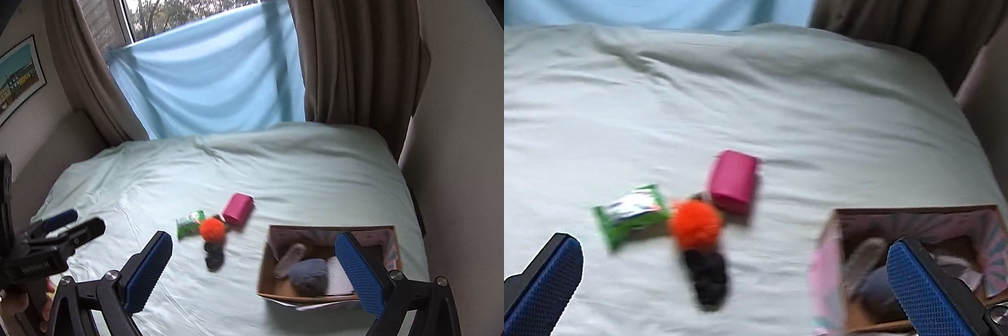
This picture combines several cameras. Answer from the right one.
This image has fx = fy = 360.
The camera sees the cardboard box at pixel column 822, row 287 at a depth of 46.4cm.
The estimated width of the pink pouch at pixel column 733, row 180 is 7.4cm.
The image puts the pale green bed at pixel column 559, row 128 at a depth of 64.3cm.
